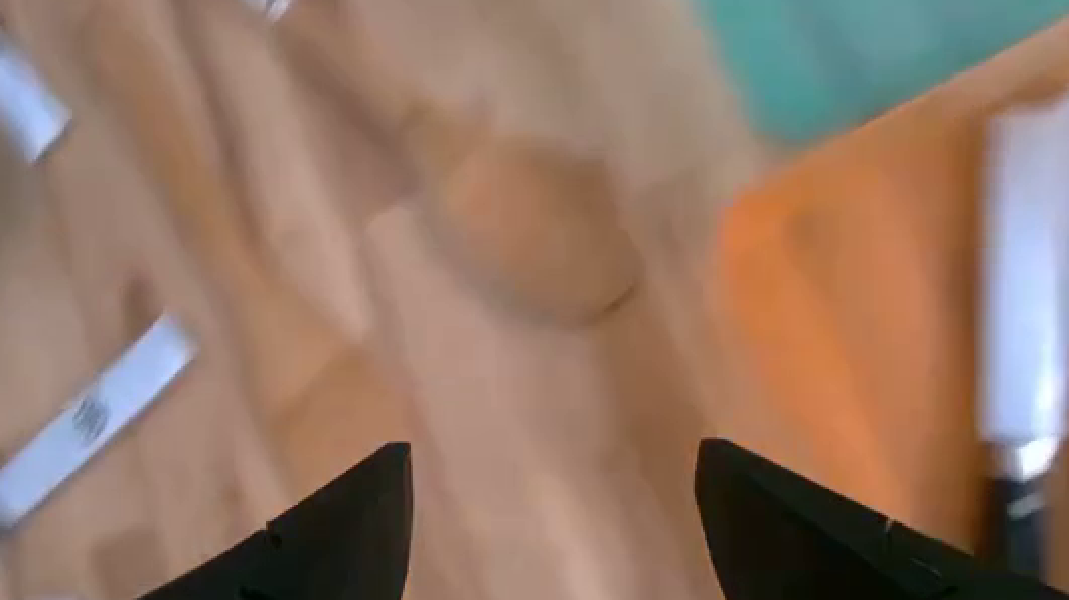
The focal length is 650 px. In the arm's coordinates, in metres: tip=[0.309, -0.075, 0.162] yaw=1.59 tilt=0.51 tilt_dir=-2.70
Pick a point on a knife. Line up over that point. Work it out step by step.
Knife: pixel (154, 361)
Going straight down, the gripper lands at: (620, 442)
Error right in the picture ≈ -0.215 m
Error up in the picture ≈ 0.036 m
Picture right, in the arm's axes = (cos(yaw), sin(yaw)) = (cos(1.59), sin(1.59)) = (-0.019, 1.000)
Picture up, in the arm's axes = (-sin(yaw), cos(yaw)) = (-1.000, -0.019)
Move = error right × picture right + error up × picture up = -0.215 × (-0.019, 1.000) + 0.036 × (-1.000, -0.019) = (-0.032, -0.216) m
New position = tip + move = (0.309, -0.075) + (-0.032, -0.216) = (0.277, -0.291) m
Length of the move = √((-0.032)² + (-0.216)²) = 0.218 m
Lined up before the move (within 0.02 m)? 0.218 ≥ 0.02, so no
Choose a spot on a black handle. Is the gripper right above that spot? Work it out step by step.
Black handle: pixel (1017, 494)
Going straight down, the gripper lands at: (620, 442)
Error right in the picture ≈ 0.145 m
Error up in the picture ≈ -0.017 m
Picture right, in the arm's axes = (cos(yaw), sin(yaw)) = (cos(1.59), sin(1.59)) = (-0.019, 1.000)
Picture up, in the arm's axes = (-sin(yaw), cos(yaw)) = (-1.000, -0.019)
Move = error right × picture right + error up × picture up = 0.145 × (-0.019, 1.000) + (-0.017) × (-1.000, -0.019) = (0.014, 0.145) m
New position = tip + move = (0.309, -0.075) + (0.014, 0.145) = (0.323, 0.070) m
Length of the move = √(0.014² + 0.145²) = 0.146 m
Lined up (within 0.02 m)? 0.146 ≥ 0.02, so no
